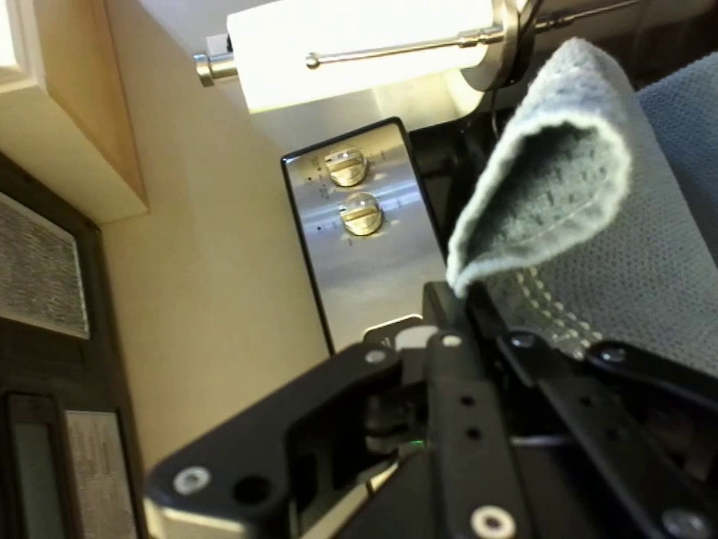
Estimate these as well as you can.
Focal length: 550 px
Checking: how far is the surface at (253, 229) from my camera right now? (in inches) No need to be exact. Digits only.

29

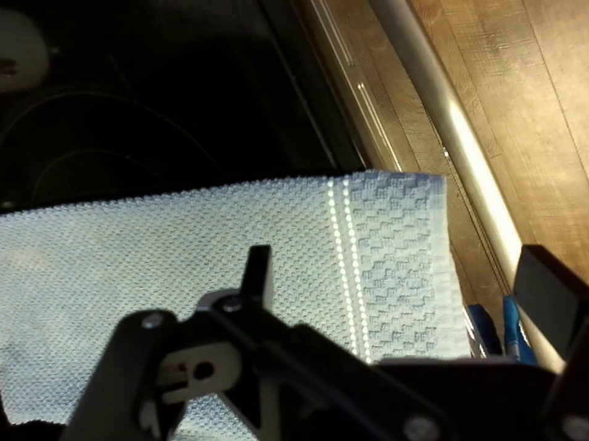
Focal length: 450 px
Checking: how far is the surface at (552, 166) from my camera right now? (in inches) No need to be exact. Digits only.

46

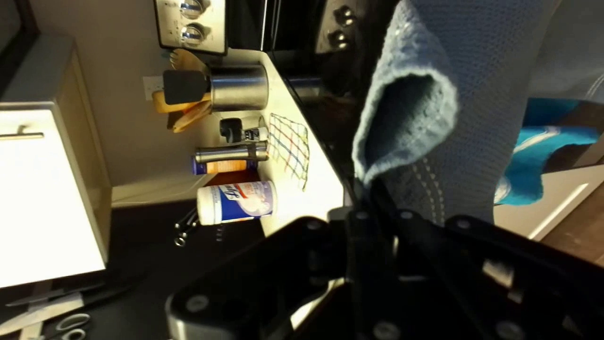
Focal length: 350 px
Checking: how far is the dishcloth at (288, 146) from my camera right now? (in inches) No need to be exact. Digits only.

33

